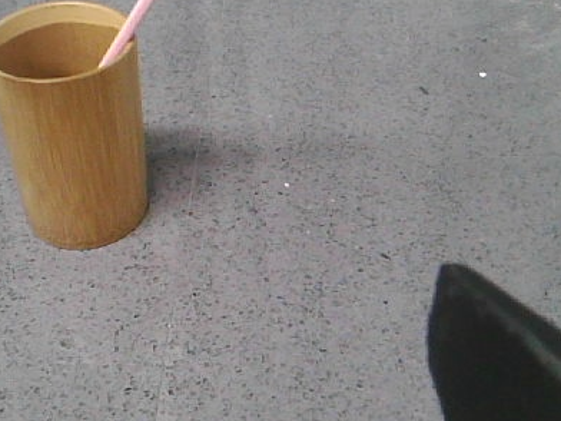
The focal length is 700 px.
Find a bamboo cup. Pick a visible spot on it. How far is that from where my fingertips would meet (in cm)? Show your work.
Where the fingertips would meet: at (213, 323), depth ~ 11.7 cm
Bamboo cup: at (72, 116), depth ~ 35.9 cm
Forward = object depth - fingertip depth = 35.9 - 11.7 = 24.2 cm
Right of the fingertips ~ -6.6 cm
Down from the fingertips ~ -3.8 cm
Distance = sqrt(forward**2 + right**2 + down**2) = sqrt(24.2**2 + (-6.6)**2 + (-3.8)**2) = 25.4 cm
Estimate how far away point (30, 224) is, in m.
0.434
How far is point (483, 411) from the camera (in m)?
0.097
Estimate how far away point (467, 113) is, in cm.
52.3
